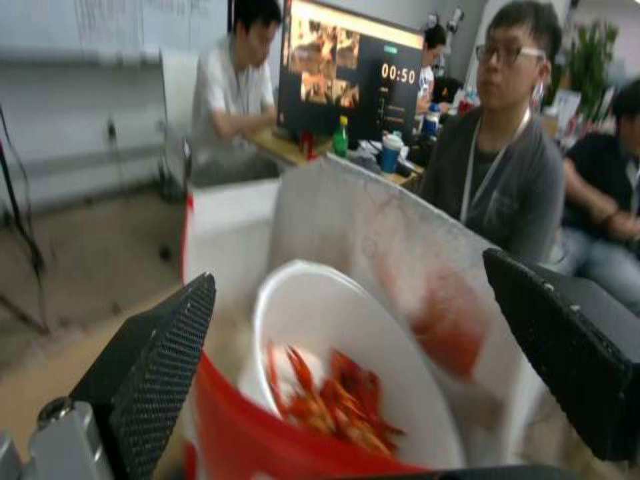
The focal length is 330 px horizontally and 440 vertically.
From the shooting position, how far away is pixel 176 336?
3.52 inches

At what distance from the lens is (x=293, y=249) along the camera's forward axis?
0.450m

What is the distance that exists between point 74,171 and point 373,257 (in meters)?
2.595

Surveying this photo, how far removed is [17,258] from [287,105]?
1643 mm

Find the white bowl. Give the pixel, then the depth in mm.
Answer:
(320, 313), 405 mm

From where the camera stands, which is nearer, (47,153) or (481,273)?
(481,273)

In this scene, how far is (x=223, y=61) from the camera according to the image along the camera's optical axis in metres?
1.545

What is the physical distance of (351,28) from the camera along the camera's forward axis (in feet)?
4.824

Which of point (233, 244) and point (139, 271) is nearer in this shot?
point (233, 244)

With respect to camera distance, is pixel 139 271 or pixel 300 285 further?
pixel 139 271

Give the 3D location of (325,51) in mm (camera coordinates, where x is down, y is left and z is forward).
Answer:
(-625, -19, 1420)

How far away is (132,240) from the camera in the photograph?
6.725ft

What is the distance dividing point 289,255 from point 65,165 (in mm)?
2475

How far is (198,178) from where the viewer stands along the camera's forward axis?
5.682 ft

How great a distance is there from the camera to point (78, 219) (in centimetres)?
206.3

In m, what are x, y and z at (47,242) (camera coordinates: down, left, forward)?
(0.004, 1.609, 1.881)

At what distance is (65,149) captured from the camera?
2.157 metres

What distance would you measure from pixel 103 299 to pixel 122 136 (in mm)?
1103
